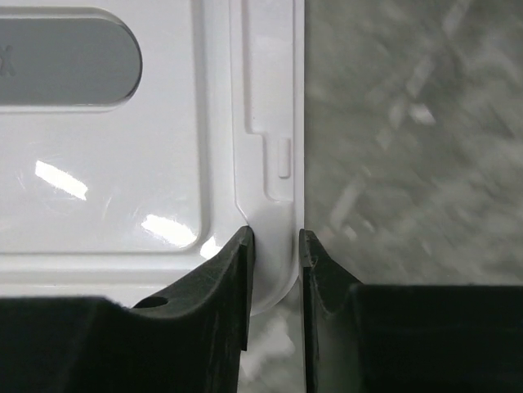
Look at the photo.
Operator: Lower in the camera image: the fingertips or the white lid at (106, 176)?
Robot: the fingertips
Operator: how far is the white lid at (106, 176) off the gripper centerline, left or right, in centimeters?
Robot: left by 7.7cm
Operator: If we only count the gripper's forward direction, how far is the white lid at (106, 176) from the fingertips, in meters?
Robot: 0.025m
